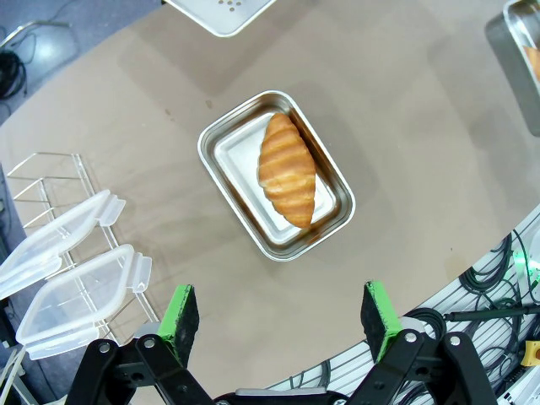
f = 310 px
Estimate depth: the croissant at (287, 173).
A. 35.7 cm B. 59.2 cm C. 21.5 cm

A

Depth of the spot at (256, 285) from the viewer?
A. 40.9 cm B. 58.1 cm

A

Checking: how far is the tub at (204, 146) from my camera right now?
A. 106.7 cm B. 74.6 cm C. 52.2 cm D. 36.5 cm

D

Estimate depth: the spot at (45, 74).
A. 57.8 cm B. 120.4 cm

B

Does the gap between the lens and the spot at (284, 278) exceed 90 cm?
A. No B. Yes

A

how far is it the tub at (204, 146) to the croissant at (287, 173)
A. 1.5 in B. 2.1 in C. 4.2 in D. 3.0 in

C

